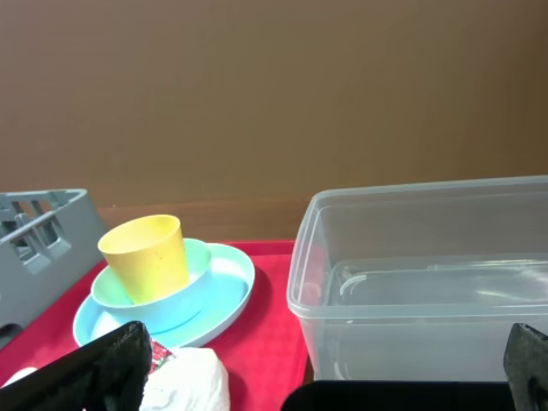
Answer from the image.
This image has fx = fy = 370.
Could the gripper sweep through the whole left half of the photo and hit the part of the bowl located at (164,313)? Yes.
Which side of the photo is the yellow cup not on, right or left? Right.
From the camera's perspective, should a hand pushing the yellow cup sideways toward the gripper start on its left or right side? Left.
